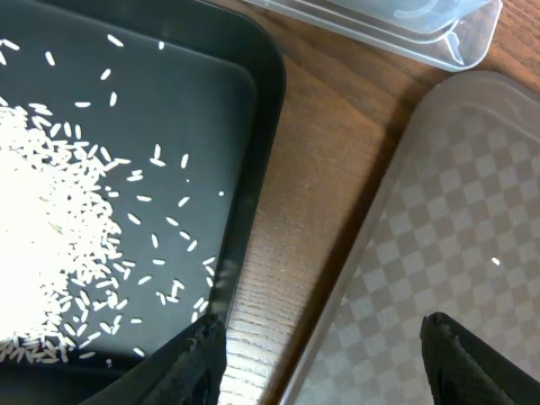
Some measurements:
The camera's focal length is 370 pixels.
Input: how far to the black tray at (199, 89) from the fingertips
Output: 13.6 centimeters
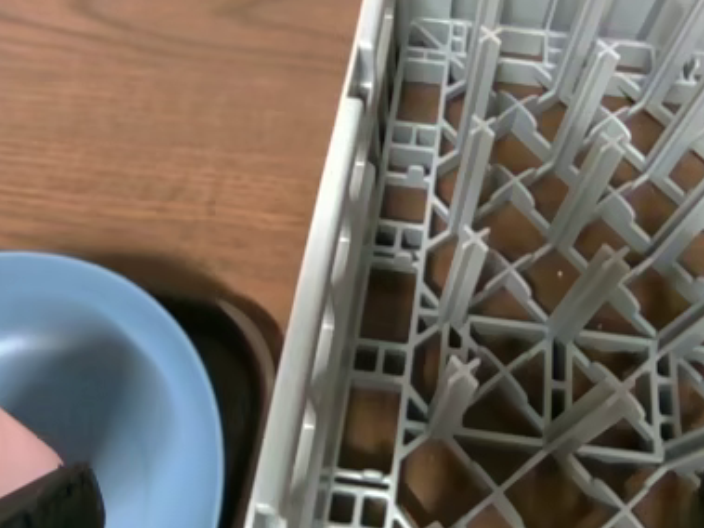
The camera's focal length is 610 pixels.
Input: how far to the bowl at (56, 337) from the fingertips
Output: 24.7 centimeters
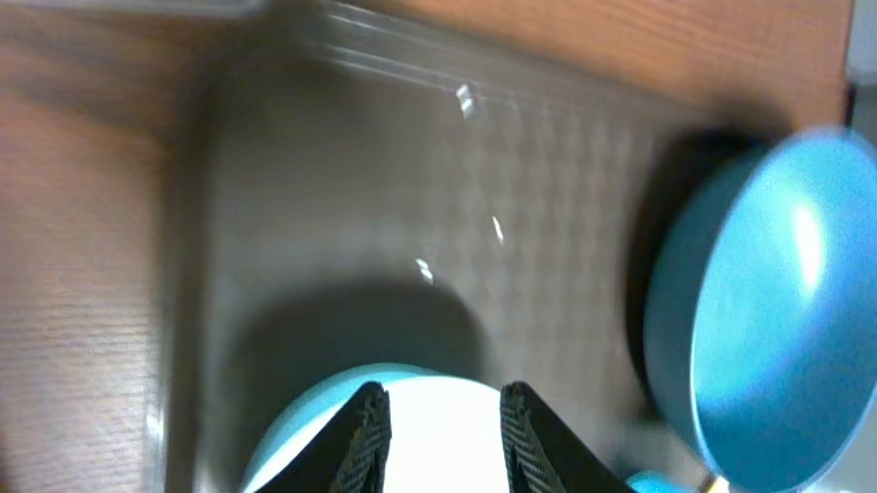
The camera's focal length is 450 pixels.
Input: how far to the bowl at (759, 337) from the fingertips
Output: 30.2 centimeters
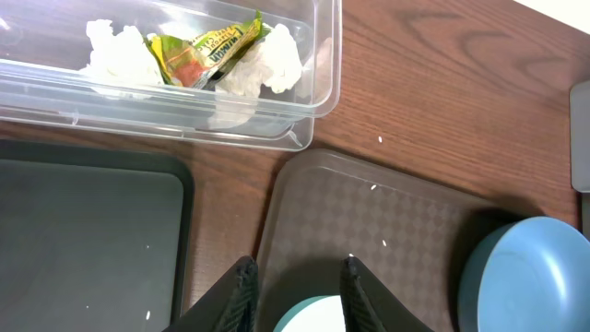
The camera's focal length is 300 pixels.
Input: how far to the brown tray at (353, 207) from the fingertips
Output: 21.8 centimeters
